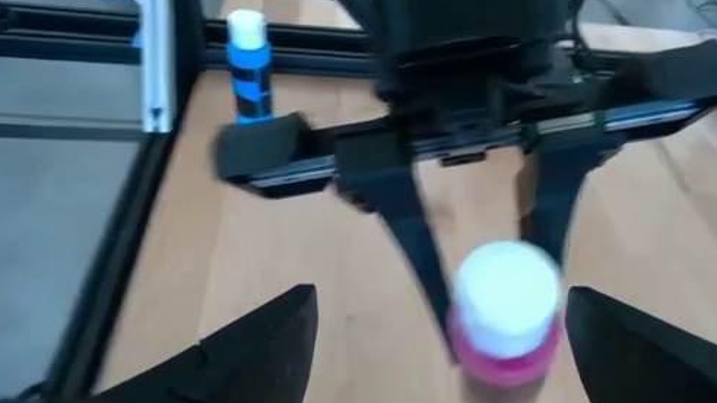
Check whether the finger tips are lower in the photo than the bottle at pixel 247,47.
Yes.
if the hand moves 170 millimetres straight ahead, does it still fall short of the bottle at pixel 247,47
yes
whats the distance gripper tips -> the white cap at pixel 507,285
I estimate 23 millimetres.
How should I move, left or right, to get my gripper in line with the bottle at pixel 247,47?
That's left.
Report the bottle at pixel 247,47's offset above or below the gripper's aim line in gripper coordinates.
Go 56 millimetres up.
